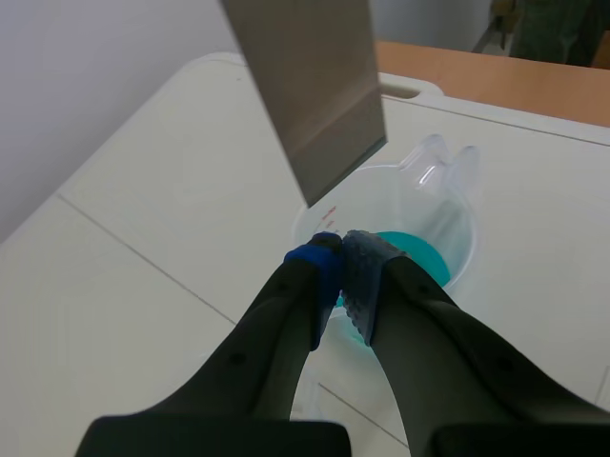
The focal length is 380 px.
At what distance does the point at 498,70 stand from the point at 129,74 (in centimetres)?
60.4

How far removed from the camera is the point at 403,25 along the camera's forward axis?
105.7 centimetres

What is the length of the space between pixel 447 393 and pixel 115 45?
605 millimetres

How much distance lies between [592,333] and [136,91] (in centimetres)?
61.0

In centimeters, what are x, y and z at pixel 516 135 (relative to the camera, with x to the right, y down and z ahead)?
(17.2, -8.3, 30.8)

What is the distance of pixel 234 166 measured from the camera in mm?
391

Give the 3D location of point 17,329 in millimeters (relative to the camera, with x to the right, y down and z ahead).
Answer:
(-282, 91, 359)

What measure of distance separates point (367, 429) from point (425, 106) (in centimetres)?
28.5

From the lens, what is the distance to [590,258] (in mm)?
242

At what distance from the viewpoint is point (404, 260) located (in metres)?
0.103

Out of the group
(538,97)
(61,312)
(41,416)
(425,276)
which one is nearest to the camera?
(425,276)

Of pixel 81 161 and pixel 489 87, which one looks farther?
pixel 489 87

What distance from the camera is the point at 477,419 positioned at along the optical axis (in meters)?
0.063

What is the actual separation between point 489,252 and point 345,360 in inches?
4.97

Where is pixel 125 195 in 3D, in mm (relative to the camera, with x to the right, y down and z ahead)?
(-205, -45, 419)

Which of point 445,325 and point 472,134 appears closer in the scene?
point 445,325

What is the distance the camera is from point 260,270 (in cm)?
31.5

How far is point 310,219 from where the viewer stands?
0.236m

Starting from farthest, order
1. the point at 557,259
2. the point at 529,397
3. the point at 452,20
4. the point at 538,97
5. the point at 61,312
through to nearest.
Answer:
the point at 452,20, the point at 538,97, the point at 61,312, the point at 557,259, the point at 529,397

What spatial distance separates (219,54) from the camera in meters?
0.522

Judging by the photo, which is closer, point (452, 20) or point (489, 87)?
point (489, 87)

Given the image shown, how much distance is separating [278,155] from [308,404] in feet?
0.782

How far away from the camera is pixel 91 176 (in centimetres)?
45.4
